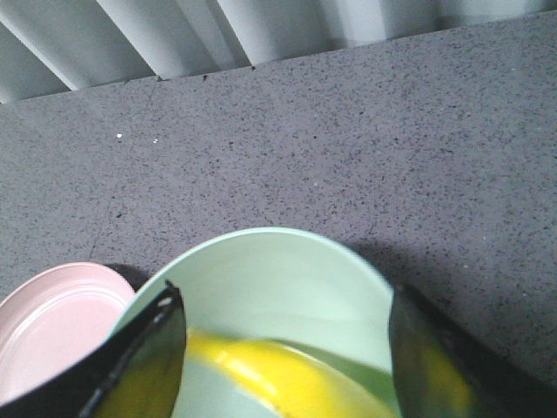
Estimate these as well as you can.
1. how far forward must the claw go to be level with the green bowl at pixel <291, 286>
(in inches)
About 5.7 in.
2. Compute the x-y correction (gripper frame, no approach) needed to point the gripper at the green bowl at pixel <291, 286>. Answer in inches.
0.3 in to the right, 3.2 in down.
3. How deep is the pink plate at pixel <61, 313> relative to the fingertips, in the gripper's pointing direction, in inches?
About 9.3 in.
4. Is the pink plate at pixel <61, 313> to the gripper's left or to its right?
Left.
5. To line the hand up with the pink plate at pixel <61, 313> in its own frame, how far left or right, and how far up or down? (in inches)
7.8 in to the left, 6.5 in down.
